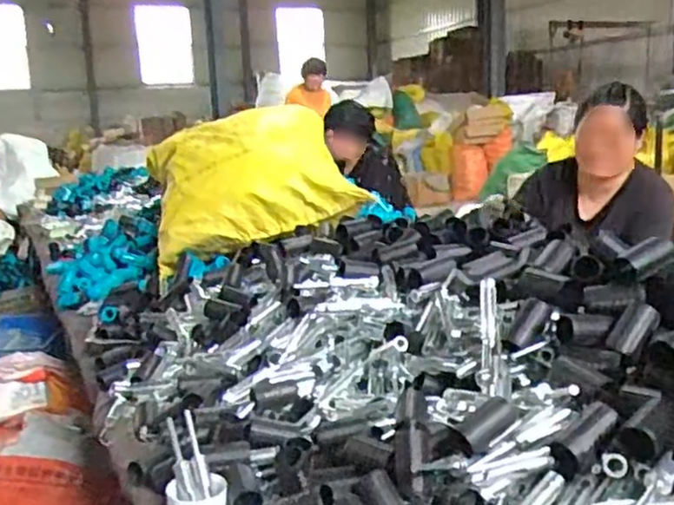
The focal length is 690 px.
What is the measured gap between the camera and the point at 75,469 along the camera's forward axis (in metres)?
2.08

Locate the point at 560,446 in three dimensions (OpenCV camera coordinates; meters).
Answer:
(0.203, 0.176, 0.635)

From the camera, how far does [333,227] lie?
126.2 cm

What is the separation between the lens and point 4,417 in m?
1.86

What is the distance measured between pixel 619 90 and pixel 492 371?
1335mm

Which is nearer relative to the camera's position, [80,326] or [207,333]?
[207,333]

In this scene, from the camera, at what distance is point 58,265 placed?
213.1cm

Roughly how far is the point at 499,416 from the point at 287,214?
920 millimetres

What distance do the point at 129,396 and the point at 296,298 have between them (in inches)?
12.16

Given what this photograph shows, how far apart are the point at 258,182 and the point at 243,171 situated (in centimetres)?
4.1

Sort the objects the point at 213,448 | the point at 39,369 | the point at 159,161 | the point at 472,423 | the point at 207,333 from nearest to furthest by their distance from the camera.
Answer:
1. the point at 472,423
2. the point at 213,448
3. the point at 207,333
4. the point at 159,161
5. the point at 39,369

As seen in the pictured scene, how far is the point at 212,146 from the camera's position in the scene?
149.4cm

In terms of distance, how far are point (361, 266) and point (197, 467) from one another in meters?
0.47

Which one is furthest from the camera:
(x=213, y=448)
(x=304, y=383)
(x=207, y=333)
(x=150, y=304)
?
(x=150, y=304)

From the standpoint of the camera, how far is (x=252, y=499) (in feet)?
2.42

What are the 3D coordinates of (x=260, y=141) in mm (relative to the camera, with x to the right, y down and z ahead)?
(-170, -245, 1513)

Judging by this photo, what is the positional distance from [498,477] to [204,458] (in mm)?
329

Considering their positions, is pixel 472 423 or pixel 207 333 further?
pixel 207 333

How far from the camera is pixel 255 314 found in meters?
1.16

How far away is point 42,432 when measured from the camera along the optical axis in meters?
1.97

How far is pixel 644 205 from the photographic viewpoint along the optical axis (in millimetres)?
1874

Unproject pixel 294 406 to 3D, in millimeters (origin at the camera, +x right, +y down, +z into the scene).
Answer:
(-59, 216, 959)
